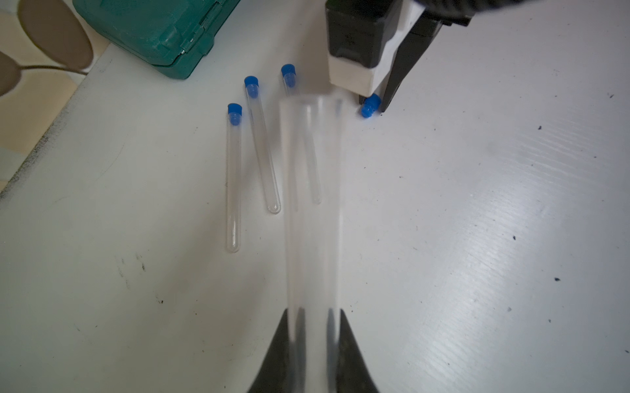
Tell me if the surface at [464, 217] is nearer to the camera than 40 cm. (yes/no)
yes
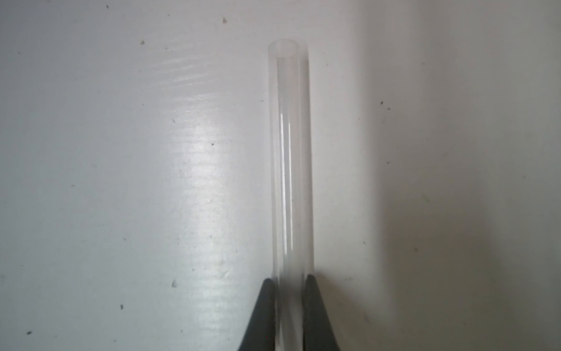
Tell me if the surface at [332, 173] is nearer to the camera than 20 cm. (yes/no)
yes
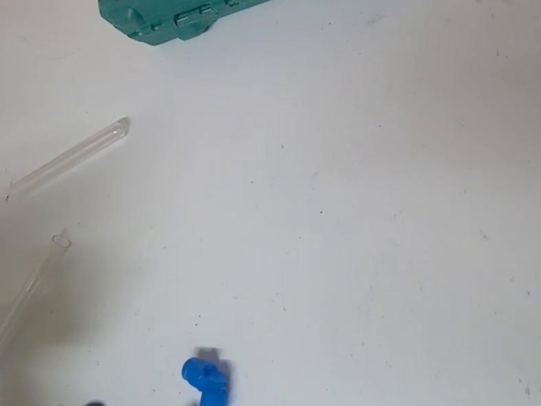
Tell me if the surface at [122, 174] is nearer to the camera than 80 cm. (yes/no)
yes
